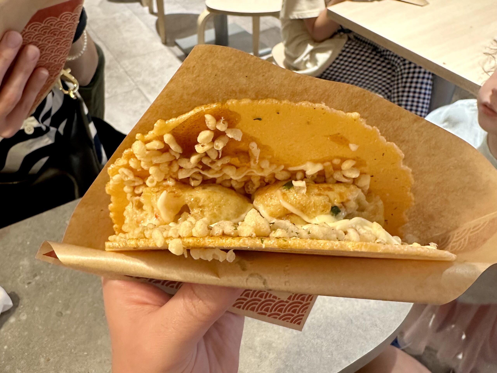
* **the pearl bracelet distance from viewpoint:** 484 millimetres
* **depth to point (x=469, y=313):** 461 millimetres
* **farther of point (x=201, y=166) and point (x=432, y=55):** point (x=432, y=55)
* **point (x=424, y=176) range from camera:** 278 millimetres
